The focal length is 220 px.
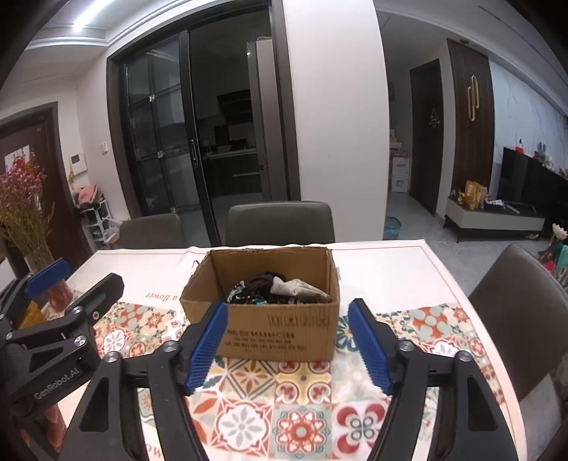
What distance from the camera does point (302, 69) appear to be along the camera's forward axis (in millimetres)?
1003

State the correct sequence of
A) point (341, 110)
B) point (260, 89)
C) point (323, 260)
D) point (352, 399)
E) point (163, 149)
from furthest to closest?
1. point (163, 149)
2. point (260, 89)
3. point (341, 110)
4. point (323, 260)
5. point (352, 399)

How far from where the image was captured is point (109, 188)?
1.513 meters

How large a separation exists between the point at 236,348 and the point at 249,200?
10.149ft

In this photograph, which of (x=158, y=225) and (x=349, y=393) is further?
(x=158, y=225)

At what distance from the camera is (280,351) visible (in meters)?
0.327

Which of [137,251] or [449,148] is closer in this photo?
[137,251]

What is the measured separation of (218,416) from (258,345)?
14.7cm

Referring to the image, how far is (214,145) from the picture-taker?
3472mm

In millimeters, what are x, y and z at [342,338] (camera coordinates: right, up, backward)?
(104, -180, -381)

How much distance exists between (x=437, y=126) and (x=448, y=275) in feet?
8.670

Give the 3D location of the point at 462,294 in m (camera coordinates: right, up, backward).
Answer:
(0.440, -0.126, -0.408)

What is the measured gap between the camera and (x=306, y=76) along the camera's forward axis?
102.7 centimetres

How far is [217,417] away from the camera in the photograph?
25.6cm

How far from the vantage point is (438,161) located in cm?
213.6

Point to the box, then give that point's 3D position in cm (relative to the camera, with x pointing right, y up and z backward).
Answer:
(277,329), at (-1.4, -12.2, -29.5)

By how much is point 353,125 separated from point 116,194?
2.047 m

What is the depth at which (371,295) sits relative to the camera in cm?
47.2
